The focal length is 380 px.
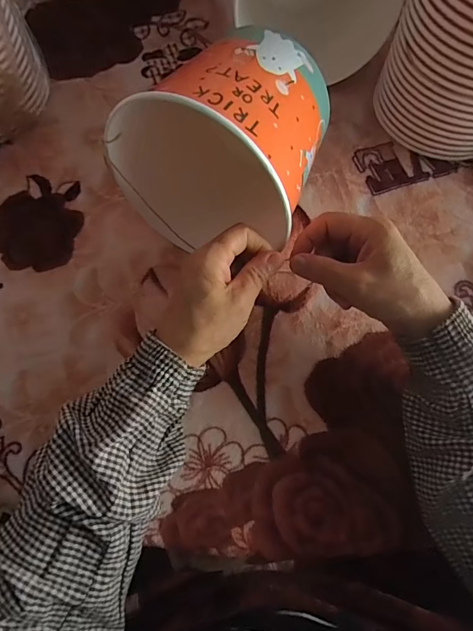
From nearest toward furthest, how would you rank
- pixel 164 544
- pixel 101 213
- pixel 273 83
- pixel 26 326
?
pixel 273 83 → pixel 164 544 → pixel 26 326 → pixel 101 213

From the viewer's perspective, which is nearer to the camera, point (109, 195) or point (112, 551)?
point (112, 551)

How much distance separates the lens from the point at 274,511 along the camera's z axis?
12.12 inches

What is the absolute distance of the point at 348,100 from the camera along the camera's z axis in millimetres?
454

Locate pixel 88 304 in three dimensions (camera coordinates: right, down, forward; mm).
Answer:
(-143, -10, 370)

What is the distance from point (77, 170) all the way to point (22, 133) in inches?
3.22

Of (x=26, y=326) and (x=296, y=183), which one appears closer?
(x=296, y=183)

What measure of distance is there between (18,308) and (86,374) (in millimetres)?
95

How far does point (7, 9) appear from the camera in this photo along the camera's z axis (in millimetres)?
366

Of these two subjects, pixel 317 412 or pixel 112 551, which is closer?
pixel 112 551

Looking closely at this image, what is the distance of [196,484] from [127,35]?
0.561m

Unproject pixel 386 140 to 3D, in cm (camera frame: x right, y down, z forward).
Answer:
(16.9, -19.7, 43.3)

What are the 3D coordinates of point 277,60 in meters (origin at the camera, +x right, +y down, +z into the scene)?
(0.031, -0.190, 0.288)

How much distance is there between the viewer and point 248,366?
0.347m

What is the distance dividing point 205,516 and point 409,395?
19.0 centimetres

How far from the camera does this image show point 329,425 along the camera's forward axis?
330mm

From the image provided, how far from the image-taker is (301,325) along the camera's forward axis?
36.2 cm

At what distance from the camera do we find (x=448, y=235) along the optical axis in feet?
1.280

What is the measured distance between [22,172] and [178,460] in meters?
0.350

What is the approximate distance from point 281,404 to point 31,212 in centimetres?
32.2

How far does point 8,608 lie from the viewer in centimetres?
23.7

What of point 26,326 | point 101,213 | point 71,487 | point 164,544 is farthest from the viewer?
point 101,213

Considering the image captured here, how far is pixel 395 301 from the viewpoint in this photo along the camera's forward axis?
0.879ft
